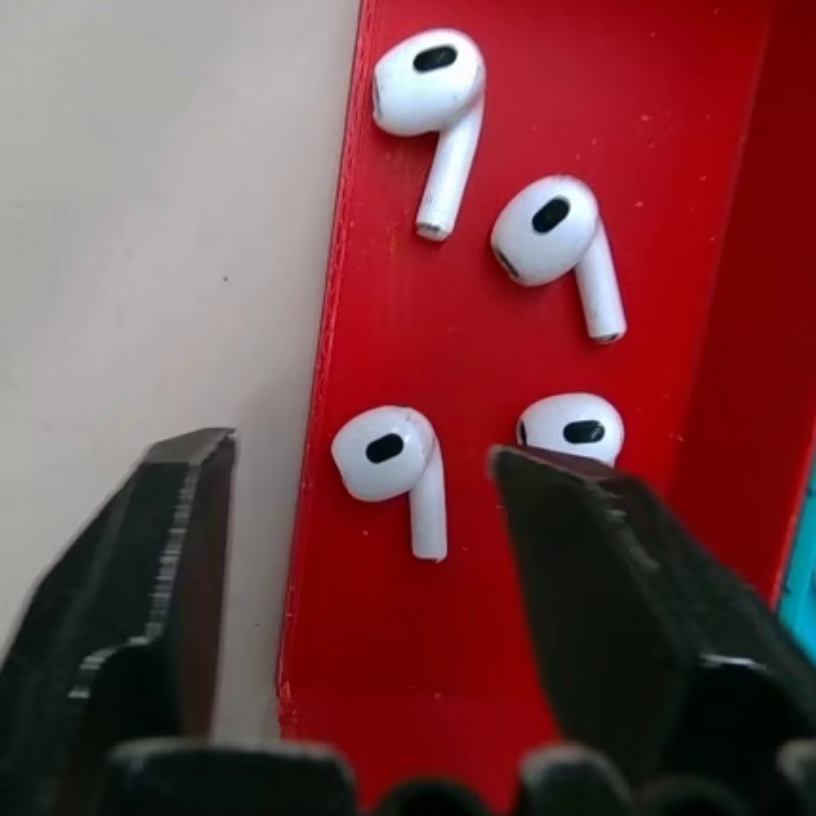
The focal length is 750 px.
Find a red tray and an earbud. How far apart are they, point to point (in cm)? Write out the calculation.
Red tray: at (719, 92), depth ≈ 12.8 cm
Earbud: at (387, 449), depth ≈ 12.3 cm
Gap in the image plane ≈ 8.5 cm
Depth gap = 12.8 - 12.3 = 0.5 cm
Distance = √(gap in the image plane² + depth gap²) = √(8.5² + 0.5²) = 8.5 cm
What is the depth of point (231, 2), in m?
0.115
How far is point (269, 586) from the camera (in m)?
0.135
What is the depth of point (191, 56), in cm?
11.6
